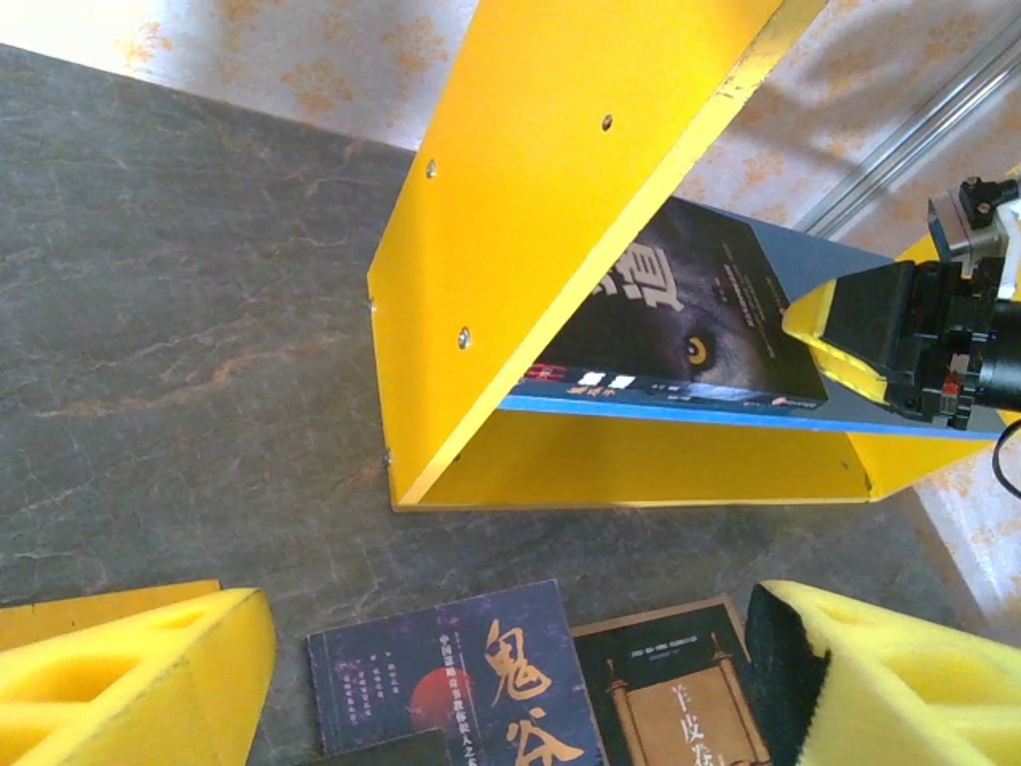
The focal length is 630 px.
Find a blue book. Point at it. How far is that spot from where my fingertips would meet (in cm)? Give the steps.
Where the fingertips would meet: pixel (510, 616), depth ≈ 9.4 cm
Blue book: pixel (480, 669), depth ≈ 34.9 cm
Ahead = object depth - fingertip depth = 34.9 - 9.4 = 25.5 cm
Right of the fingertips ≈ -1.3 cm
Down from the fingertips ≈ 12.4 cm
Total distance = sqrt(ahead^2 + right^2 + down^2) = sqrt(25.5^2 + (-1.3)^2 + 12.4^2) = 28.4 cm
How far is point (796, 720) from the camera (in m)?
0.078
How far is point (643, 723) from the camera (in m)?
0.381
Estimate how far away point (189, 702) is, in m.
0.072
